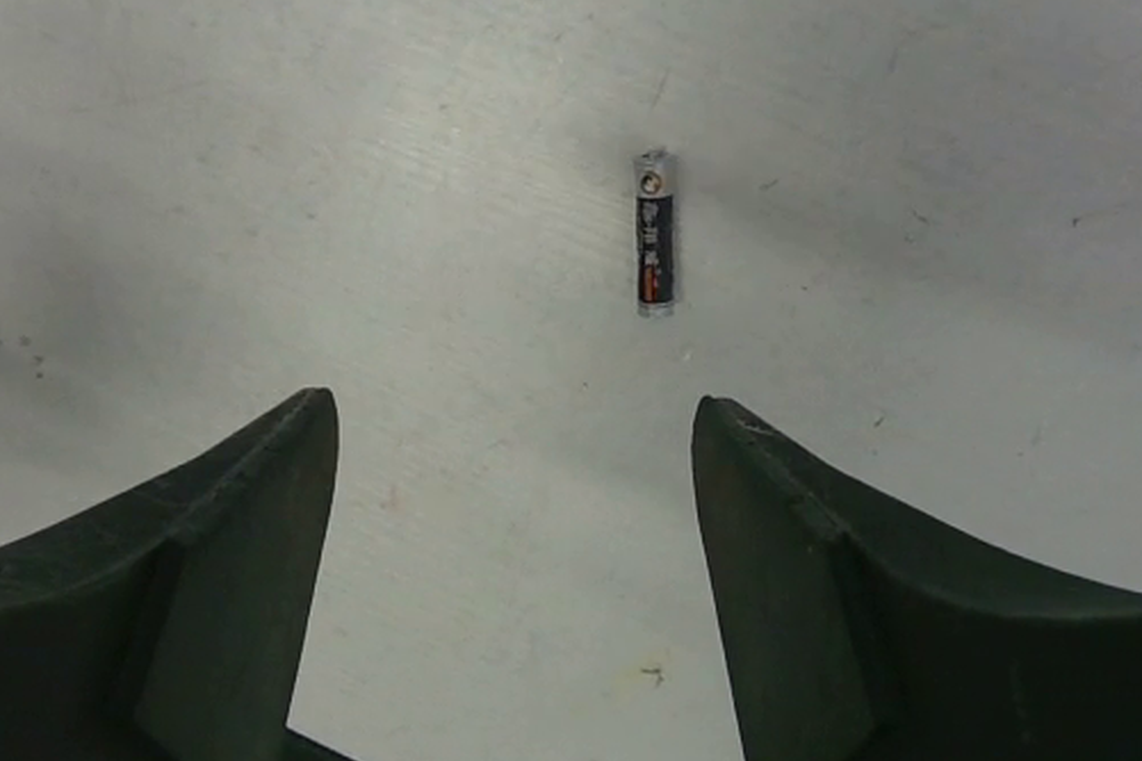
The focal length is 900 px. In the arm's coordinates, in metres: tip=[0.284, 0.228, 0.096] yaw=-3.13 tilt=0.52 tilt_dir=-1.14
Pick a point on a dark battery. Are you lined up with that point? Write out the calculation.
Dark battery: pixel (653, 165)
Where the gripper would land: (600, 229)
Error right in the picture ≈ 0.013 m
Error up in the picture ≈ 0.020 m
Picture right, in the arm's axes = (cos(yaw), sin(yaw)) = (cos(-3.13), sin(-3.13)) = (-1.000, -0.012)
Picture up, in the arm's axes = (-sin(yaw), cos(yaw)) = (0.012, -1.000)
Move = error right · picture right + error up · picture up = 0.013 · (-1.000, -0.012) + 0.020 · (0.012, -1.000) = (-0.013, -0.020) m
New position = tip + move = (0.284, 0.228) + (-0.013, -0.020) = (0.271, 0.208) m
Length of the move = √((-0.013)² + (-0.020)²) = 0.024 m
Lined up (within 0.02 m)? 0.024 ≥ 0.02, so no
